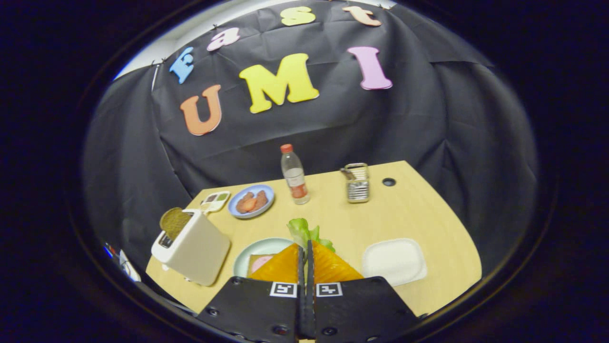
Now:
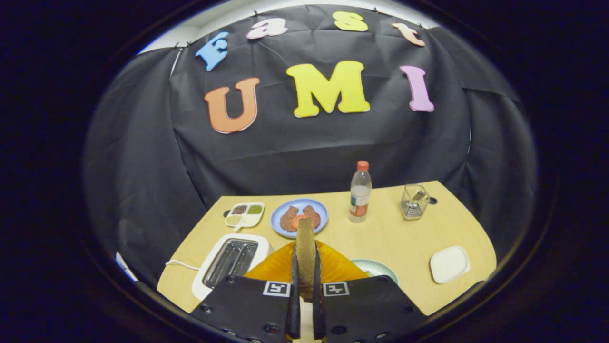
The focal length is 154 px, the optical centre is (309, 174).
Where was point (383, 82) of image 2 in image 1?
[331, 67]
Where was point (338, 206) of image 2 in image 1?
[288, 190]
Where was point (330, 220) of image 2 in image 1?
[275, 203]
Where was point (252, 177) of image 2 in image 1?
[225, 171]
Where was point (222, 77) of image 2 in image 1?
[192, 87]
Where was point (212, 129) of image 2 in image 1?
[189, 133]
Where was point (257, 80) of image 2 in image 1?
[218, 86]
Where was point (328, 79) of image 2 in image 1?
[275, 74]
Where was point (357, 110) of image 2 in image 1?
[305, 98]
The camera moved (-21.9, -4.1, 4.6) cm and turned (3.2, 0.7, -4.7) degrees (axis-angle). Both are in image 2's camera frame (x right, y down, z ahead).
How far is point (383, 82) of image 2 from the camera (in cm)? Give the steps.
Match in image 1: (331, 67)
Lens distortion: too large to triangulate
Depth: about 55.0 cm
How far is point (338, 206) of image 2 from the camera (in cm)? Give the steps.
Match in image 1: (288, 190)
Lens distortion: too large to triangulate
Depth: about 59.9 cm
